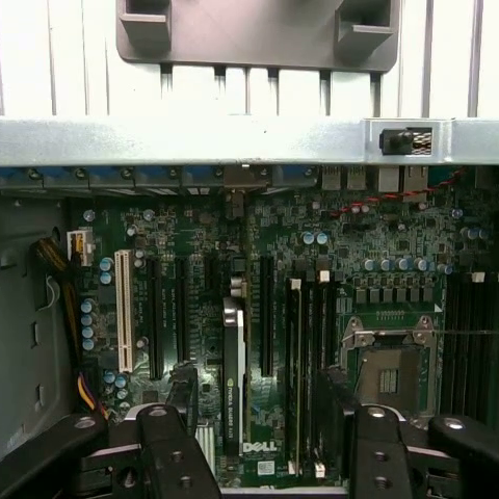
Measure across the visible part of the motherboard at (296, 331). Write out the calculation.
Physical size: about 27.3 cm
Endpoints: (83, 355), (445, 315)
Apparent size = sqrt((445 - 83)^2 + (355 - 315)^2) = 364 px
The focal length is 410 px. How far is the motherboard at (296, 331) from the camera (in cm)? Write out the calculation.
Distance from the camera = focal length * physical size / apparent size = 410 * 27.3 / 364 = 30.8 cm
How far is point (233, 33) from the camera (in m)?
0.29
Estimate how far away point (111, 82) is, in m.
0.30
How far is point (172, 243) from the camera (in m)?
0.29
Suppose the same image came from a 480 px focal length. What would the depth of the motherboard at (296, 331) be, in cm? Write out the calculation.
Distance from the camera = focal length * physical size / apparent size = 480 * 27.3 / 364 = 36.0 cm
